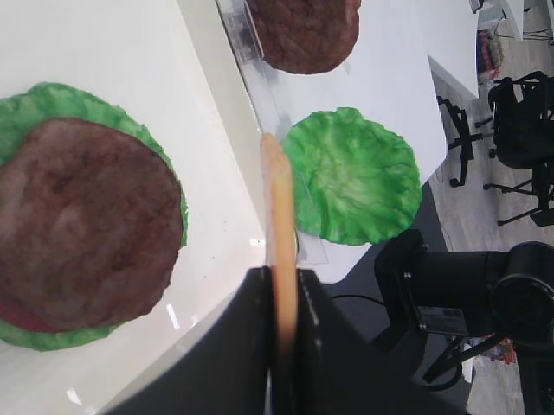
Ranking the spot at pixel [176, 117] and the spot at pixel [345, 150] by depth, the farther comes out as the spot at pixel [345, 150].
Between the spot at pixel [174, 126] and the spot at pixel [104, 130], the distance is eight centimetres.
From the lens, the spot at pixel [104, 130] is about nineteen centimetres away.
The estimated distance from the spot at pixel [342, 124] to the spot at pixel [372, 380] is twenty-seven centimetres.
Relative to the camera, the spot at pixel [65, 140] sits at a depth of eighteen centimetres.
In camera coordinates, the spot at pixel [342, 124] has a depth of thirty-two centimetres.
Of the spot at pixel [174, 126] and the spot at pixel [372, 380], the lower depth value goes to the spot at pixel [372, 380].
